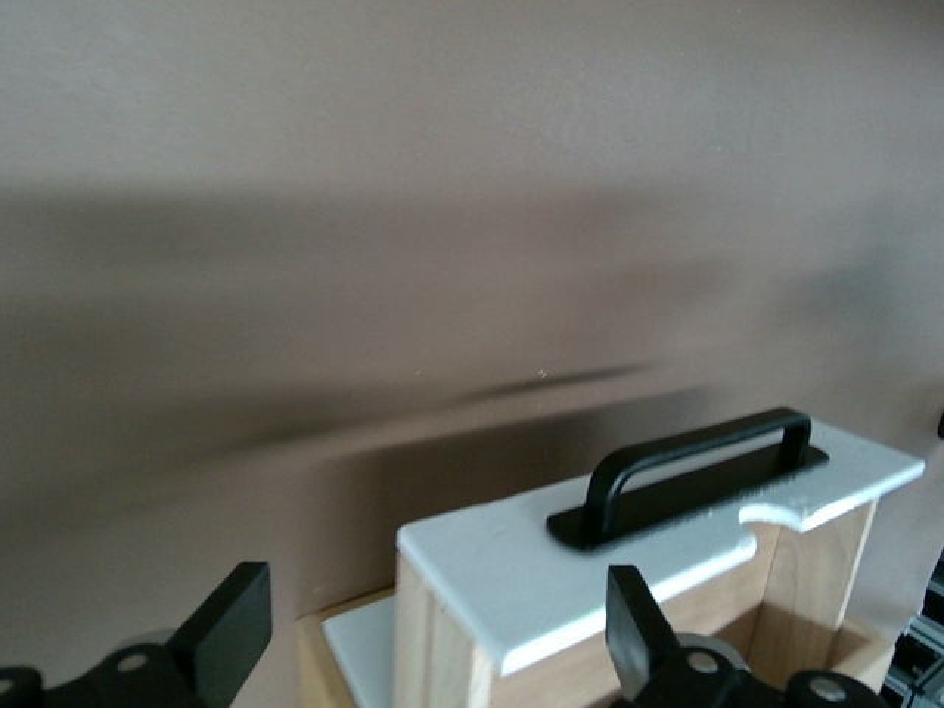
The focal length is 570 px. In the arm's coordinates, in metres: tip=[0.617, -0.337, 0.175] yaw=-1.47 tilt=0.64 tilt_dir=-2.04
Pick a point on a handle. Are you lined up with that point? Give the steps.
Handle: at (624, 463)
Going straight down, the gripper lands at: (274, 362)
Error right in the picture: about 0.113 m
Error up in the picture: about -0.025 m
Picture right, in the arm's axes = (cos(yaw), sin(yaw)) = (cos(-1.47), sin(-1.47)) = (0.101, -0.995)
Picture up, in the arm's axes = (-sin(yaw), cos(yaw)) = (0.995, 0.101)
Move = error right * picture right + error up * picture up = 0.113 * (0.101, -0.995) + (-0.025) * (0.995, 0.101) = (-0.013, -0.115) m
New position = tip + move = (0.617, -0.337) + (-0.013, -0.115) = (0.604, -0.452) m
Length of the move = sqrt((-0.013)^2 + (-0.115)^2) = 0.116 m
Lined up (within 0.02 m)? 0.116 >= 0.02, so no
